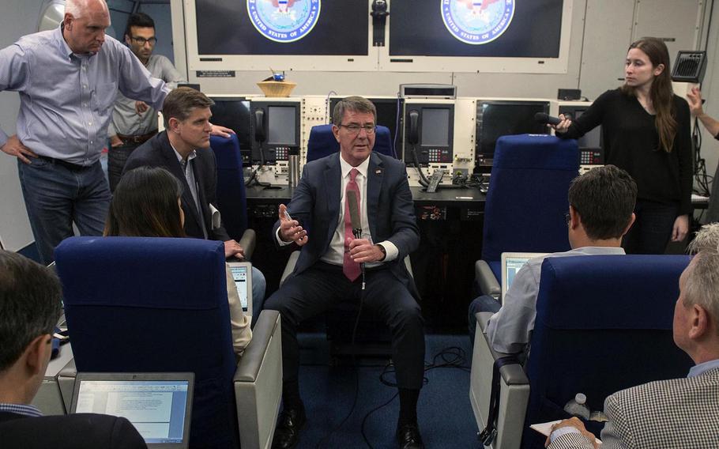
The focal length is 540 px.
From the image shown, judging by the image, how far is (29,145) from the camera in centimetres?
234

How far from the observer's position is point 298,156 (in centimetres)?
314

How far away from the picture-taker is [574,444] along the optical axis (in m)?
1.15

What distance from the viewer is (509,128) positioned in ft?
10.6

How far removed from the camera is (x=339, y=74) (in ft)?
13.2

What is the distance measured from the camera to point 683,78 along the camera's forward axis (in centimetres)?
319

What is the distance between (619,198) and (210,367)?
1.21 metres

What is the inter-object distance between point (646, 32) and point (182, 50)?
3.44 meters

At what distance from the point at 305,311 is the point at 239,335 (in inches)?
27.6

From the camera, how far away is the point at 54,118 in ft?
7.73

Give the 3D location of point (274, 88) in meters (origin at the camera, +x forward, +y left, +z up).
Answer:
(3.25, 0.51, 0.82)

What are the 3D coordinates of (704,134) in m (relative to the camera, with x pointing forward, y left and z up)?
(3.74, -2.40, 0.63)

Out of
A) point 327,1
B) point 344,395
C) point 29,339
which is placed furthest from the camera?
point 327,1

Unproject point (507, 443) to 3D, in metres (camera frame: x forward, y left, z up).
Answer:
(1.51, -0.42, -0.62)

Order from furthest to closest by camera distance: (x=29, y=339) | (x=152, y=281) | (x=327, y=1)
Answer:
1. (x=327, y=1)
2. (x=152, y=281)
3. (x=29, y=339)

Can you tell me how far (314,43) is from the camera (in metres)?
3.99

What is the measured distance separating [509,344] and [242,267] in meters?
1.03

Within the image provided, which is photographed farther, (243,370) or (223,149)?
(223,149)

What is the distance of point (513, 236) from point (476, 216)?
33 cm

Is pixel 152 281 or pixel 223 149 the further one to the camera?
pixel 223 149

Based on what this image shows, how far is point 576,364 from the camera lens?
1.37 meters

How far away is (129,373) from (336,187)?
1277 millimetres

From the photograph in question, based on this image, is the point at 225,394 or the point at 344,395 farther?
the point at 344,395
